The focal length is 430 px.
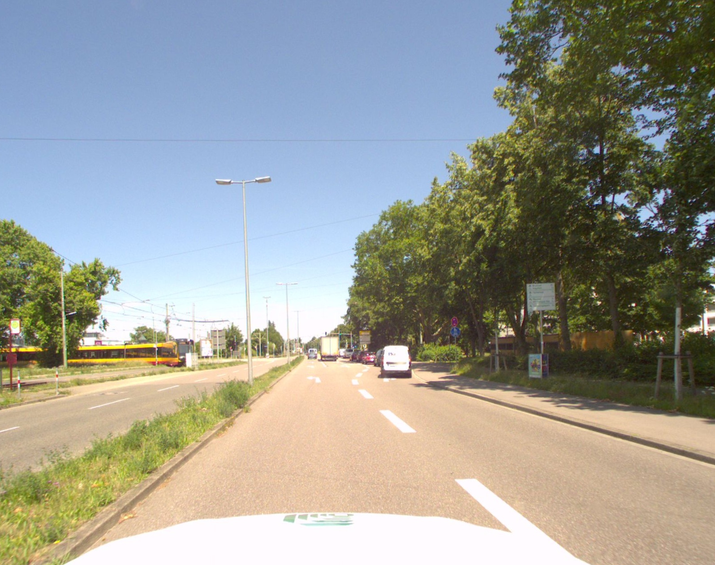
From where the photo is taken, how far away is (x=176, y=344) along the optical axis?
50.1m

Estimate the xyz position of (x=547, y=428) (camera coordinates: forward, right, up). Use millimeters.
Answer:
(8500, 3639, -2798)

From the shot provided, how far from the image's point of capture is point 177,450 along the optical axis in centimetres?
575

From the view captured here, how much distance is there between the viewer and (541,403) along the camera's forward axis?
11.5 metres

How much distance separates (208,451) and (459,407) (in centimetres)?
736

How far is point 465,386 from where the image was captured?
17233mm

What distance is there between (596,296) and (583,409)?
14.0m

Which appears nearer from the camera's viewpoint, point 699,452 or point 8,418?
point 699,452

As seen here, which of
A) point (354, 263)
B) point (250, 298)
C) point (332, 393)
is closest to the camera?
point (332, 393)

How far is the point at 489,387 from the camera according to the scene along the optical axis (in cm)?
1685

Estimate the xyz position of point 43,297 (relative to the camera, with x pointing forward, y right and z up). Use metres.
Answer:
(43.28, -33.44, -1.36)

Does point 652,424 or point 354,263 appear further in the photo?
point 354,263

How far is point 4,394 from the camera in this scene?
13.4 metres

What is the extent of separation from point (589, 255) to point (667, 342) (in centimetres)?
535

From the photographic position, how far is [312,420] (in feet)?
30.5

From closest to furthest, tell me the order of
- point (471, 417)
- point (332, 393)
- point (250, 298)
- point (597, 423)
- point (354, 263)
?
point (597, 423) < point (471, 417) < point (332, 393) < point (250, 298) < point (354, 263)

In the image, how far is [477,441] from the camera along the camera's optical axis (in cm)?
722

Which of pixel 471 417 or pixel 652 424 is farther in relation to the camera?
pixel 471 417

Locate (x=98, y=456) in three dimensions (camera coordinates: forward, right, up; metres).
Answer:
(5.19, -3.45, -2.25)

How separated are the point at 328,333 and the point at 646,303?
38.4m

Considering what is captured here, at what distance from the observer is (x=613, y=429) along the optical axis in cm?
795

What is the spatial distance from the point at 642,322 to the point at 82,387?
175 ft

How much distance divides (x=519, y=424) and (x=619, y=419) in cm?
184
